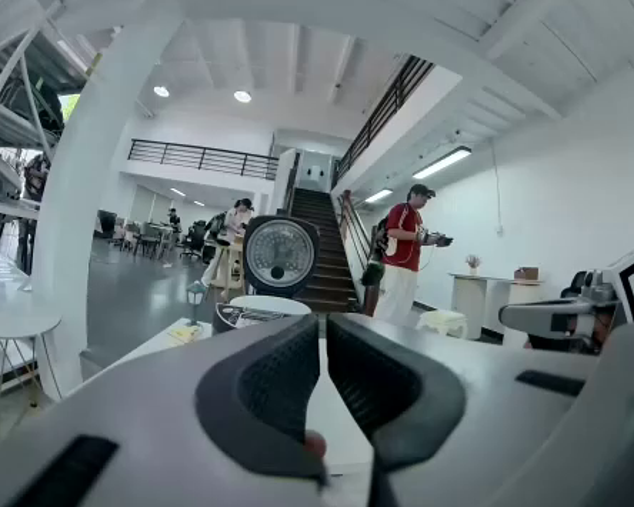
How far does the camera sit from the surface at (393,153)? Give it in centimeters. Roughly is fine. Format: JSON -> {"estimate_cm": 285}
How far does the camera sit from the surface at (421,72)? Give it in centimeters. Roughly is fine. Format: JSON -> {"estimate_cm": 193}
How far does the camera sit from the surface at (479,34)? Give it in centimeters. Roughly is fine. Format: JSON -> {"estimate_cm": 89}
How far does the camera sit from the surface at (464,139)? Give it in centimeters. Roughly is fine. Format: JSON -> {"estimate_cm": 234}
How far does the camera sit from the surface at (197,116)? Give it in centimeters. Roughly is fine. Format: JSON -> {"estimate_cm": 523}
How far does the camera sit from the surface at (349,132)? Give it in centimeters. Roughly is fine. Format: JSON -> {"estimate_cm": 592}
